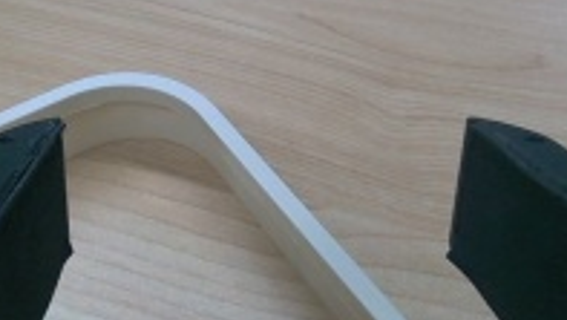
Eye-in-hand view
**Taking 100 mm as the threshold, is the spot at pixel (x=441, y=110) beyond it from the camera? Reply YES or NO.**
YES.

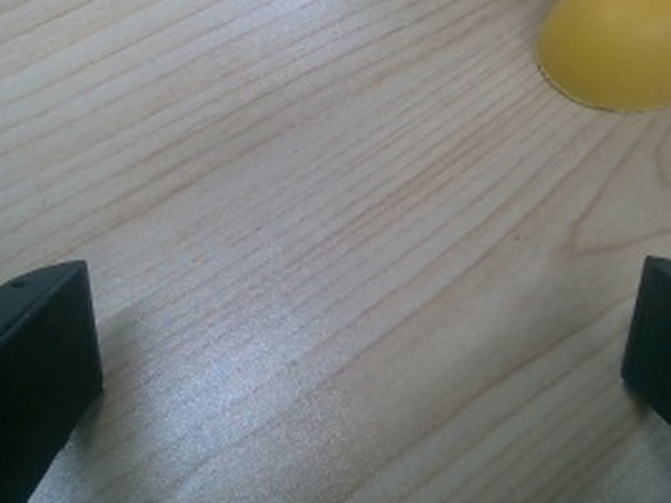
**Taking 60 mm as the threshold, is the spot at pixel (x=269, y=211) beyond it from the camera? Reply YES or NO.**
YES.

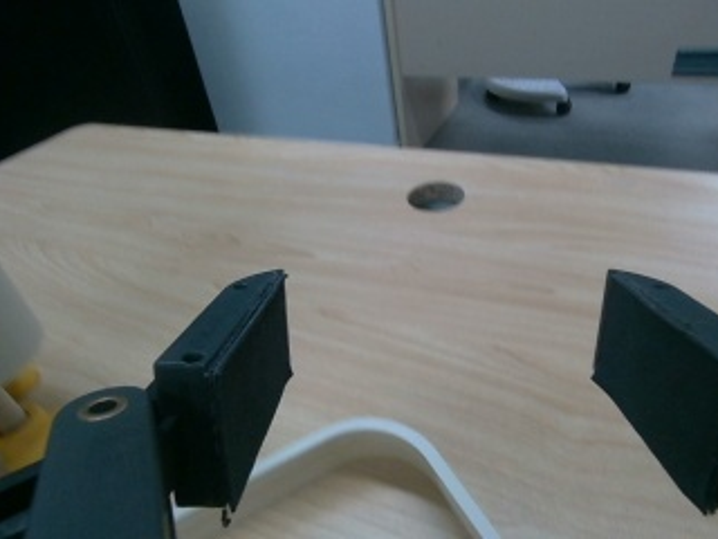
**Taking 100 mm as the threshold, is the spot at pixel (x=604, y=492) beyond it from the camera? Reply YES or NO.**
YES.

